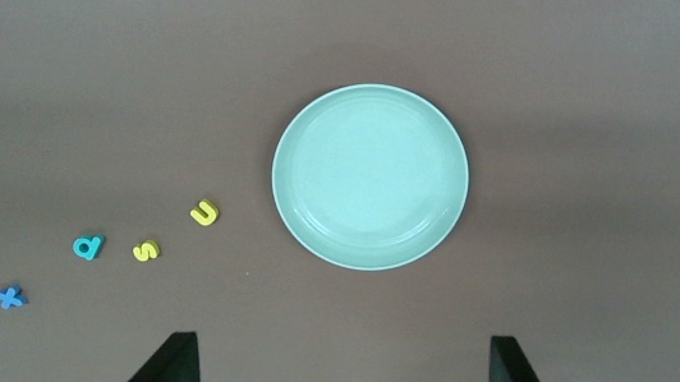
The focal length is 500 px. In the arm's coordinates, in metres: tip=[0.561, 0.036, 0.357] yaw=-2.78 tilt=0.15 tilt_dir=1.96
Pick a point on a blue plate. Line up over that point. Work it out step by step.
Blue plate: at (371, 170)
Going straight down, the gripper lands at: (365, 133)
Gap right in the image ≈ 0.004 m
Gap up in the image ≈ -0.039 m
Image right, in the arm's axes = (cos(yaw), sin(yaw)) = (cos(-2.78), sin(-2.78)) = (-0.935, -0.354)
Image up, in the arm's axes = (-sin(yaw), cos(yaw)) = (0.354, -0.935)
Move = gap right · image right + gap up · image up = 0.004 · (-0.935, -0.354) + (-0.039) · (0.354, -0.935) = (-0.018, 0.035) m
Target = tip + move = (0.561, 0.036) + (-0.018, 0.035) = (0.543, 0.071) m
Distance to move = √((-0.018)² + 0.035²) = 0.039 m
Already lined up (within 0.02 m)? 0.039 ≥ 0.02, so no
